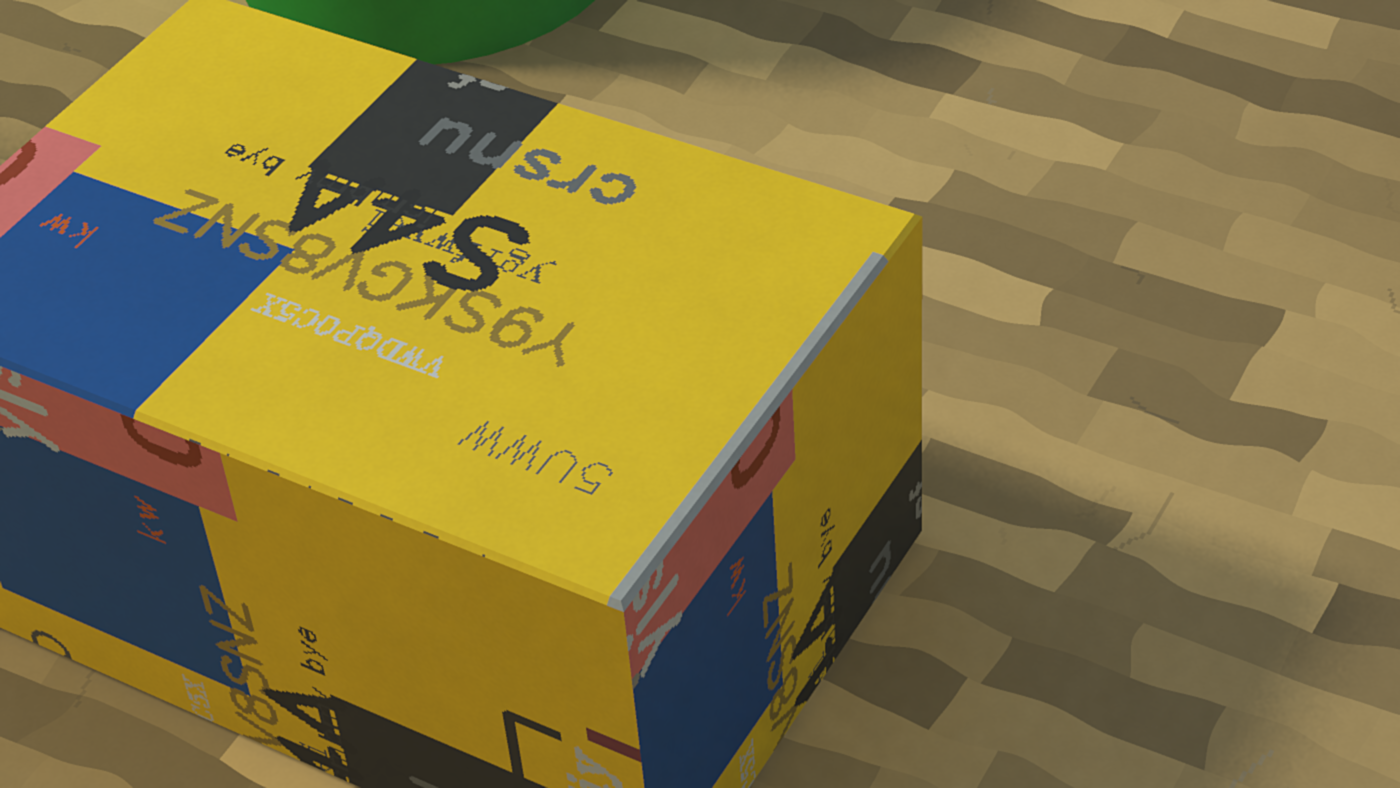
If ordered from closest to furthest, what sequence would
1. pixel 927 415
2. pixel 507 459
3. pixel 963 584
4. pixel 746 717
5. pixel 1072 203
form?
pixel 507 459 → pixel 746 717 → pixel 963 584 → pixel 927 415 → pixel 1072 203

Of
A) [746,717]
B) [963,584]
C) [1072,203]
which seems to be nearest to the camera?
[746,717]

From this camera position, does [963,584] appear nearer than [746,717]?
No

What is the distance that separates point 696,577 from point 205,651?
83 millimetres

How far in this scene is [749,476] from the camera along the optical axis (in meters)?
0.34

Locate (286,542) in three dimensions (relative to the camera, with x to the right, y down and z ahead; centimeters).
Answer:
(-5.4, 1.9, 34.4)

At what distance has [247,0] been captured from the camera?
1.699 ft

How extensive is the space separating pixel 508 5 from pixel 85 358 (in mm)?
168

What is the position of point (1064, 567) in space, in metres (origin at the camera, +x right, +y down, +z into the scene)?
(0.055, 0.026, 0.401)

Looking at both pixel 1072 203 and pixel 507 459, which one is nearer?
pixel 507 459

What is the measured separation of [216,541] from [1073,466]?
0.14 m

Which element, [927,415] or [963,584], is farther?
[927,415]

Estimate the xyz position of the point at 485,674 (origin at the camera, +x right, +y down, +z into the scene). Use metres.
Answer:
(-0.028, 0.036, 0.340)

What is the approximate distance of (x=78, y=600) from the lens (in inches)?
15.13

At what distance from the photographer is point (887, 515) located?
0.39 meters

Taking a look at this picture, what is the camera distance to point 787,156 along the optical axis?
476 mm

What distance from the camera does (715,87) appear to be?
0.49 meters

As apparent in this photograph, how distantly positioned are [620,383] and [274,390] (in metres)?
0.04

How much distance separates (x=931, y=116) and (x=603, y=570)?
7.33 inches

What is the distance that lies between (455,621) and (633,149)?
0.258 feet

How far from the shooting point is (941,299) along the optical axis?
1.462ft

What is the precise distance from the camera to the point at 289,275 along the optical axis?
0.36 m

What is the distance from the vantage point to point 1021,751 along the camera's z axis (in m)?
0.38
